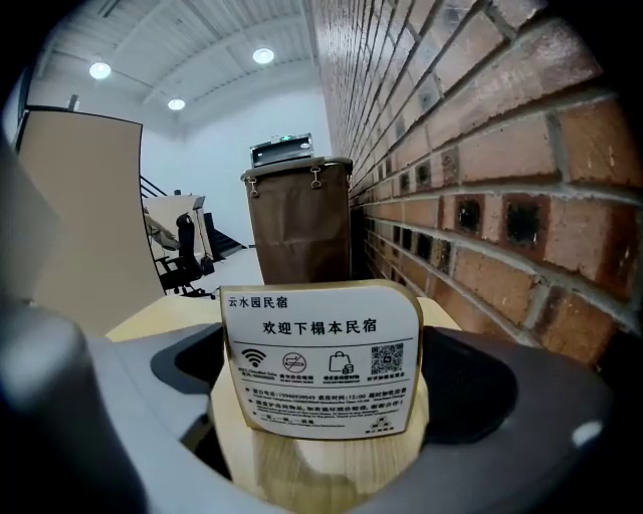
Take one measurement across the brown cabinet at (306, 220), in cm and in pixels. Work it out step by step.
Real size ≈ 35.4 cm
Edge pixels: (252, 222), (348, 219)
Size in the image = √((348 − 252)² + (222 − 219)²) = 96 px
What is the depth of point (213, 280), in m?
2.331
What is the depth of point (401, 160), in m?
0.269
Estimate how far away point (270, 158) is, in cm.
393.6
